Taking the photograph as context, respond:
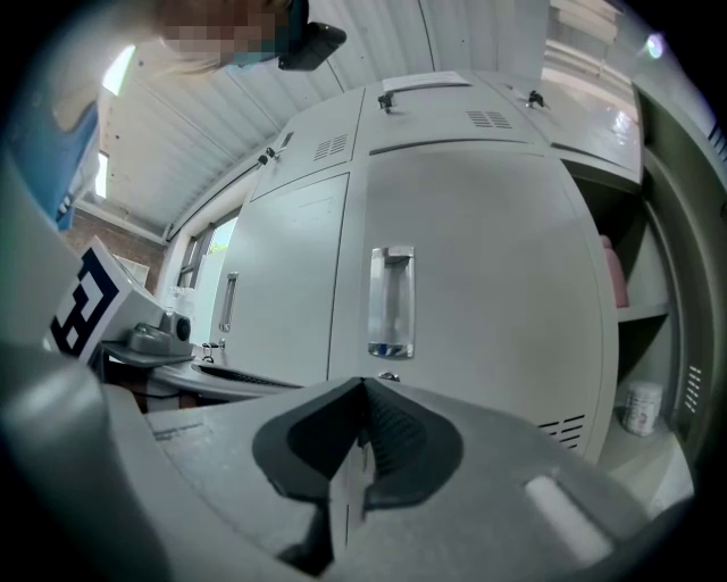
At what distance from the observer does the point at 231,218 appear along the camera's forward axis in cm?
207.4

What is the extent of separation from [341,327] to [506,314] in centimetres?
16.1

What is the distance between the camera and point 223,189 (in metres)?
1.70

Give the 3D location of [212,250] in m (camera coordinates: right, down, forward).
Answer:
(-2.329, -0.618, 2.096)

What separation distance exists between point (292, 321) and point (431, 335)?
16.1 cm

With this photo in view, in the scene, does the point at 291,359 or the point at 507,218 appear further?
the point at 291,359

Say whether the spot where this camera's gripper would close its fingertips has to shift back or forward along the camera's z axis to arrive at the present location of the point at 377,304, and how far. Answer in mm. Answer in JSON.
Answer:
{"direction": "forward", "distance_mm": 64}

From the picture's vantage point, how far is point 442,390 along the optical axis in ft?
0.43

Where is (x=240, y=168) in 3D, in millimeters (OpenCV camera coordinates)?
(-1429, -1401, 1466)

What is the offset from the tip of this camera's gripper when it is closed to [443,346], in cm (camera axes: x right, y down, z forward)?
(7.6, -0.4, 3.4)

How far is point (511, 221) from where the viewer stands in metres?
0.14

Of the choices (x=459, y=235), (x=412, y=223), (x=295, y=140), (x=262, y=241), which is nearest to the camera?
(x=459, y=235)

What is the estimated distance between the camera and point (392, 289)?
0.550 feet

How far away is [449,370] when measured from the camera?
0.437 feet

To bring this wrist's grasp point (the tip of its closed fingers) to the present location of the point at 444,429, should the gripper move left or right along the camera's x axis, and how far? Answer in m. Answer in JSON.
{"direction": "right", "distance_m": 0.035}

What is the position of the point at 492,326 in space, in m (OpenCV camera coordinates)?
(0.112, 0.032, 0.129)

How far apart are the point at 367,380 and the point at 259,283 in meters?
0.23

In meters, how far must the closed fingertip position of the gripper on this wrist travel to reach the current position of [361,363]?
0.06

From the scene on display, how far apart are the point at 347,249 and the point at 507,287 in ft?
0.57

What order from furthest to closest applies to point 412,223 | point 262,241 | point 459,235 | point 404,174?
point 262,241
point 404,174
point 412,223
point 459,235

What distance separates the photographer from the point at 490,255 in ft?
0.47

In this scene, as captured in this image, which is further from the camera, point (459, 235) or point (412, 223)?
point (412, 223)

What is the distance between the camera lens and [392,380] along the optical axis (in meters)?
0.15

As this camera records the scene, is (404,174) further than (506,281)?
Yes

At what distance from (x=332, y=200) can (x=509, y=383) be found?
29.9 centimetres

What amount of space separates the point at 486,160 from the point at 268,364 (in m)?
0.40

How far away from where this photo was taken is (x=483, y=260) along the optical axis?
14.5 centimetres
